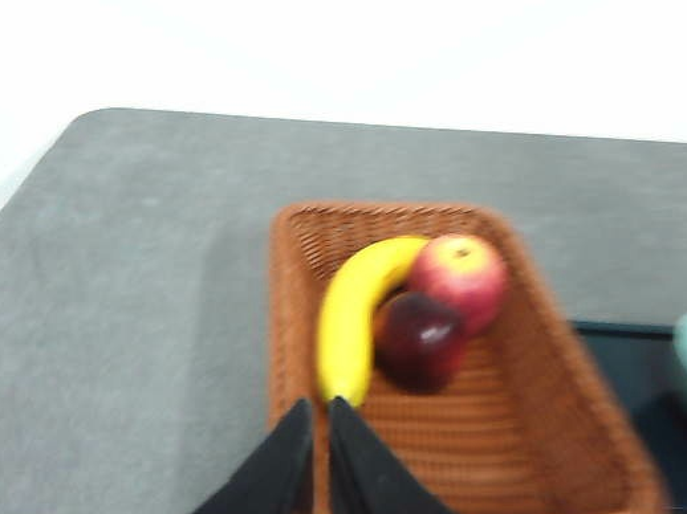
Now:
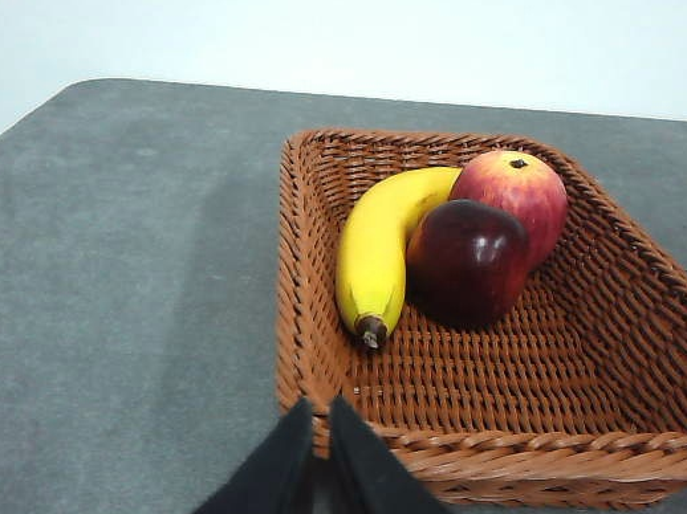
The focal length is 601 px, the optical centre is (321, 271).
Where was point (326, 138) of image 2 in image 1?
[308, 212]
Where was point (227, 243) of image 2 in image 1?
[226, 303]
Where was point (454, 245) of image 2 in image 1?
[409, 334]
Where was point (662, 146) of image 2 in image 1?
[612, 174]
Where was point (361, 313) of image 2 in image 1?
[333, 397]
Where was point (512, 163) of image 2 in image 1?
[457, 252]
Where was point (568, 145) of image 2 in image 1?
[526, 175]
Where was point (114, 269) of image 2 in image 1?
[135, 336]
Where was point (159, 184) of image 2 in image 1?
[165, 240]
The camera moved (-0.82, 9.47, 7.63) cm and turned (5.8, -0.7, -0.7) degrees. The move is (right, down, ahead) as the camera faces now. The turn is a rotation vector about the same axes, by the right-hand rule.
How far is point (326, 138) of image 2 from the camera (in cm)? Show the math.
In image 1: (308, 212)
Lens distortion: small
Corrected for the turn = (308, 212) rotated by (-5.8, 0.7, 0.7) degrees = (316, 273)
Shift in y = 273 − 138 = 135 px
Pixels from centre = 273 − 271 = 2 px
Depth = (focal length × move down − pixels from centre × move ahead) / shift = (601 × 9.47 − 2 × 7.63) / 135 = (5691.47 − 15.26) / 135 = 5676.21 / 135 = 42.0 cm
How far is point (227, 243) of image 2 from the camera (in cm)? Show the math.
In image 1: (226, 303)
Lens distortion: small
Corrected for the turn = (226, 303) rotated by (-5.8, 0.7, 0.7) degrees = (232, 363)
Shift in y = 363 − 243 = 120 px
Pixels from centre = 363 − 271 = 92 px
Depth = (focal length × move down − pixels from centre × move ahead) / shift = (601 × 9.47 − 92 × 7.63) / 120 = (5691.47 − 701.96) / 120 = 4989.51 / 120 = 41.6 cm
